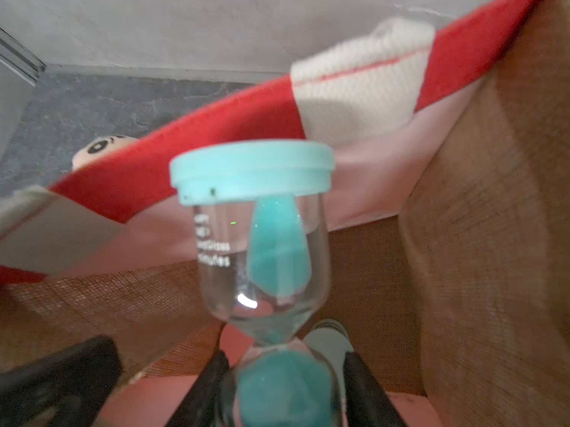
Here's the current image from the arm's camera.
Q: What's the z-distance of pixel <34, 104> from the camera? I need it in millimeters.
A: Depth: 446 mm.
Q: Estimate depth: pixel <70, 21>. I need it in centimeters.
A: Around 38.8 cm.
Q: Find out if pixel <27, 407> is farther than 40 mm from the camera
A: Yes.
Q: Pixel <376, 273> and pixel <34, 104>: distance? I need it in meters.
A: That's roughly 0.600 m.
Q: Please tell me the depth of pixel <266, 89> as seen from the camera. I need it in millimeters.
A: Estimated at 83 mm.
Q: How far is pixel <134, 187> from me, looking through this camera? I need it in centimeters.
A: 10.6 cm, roughly.
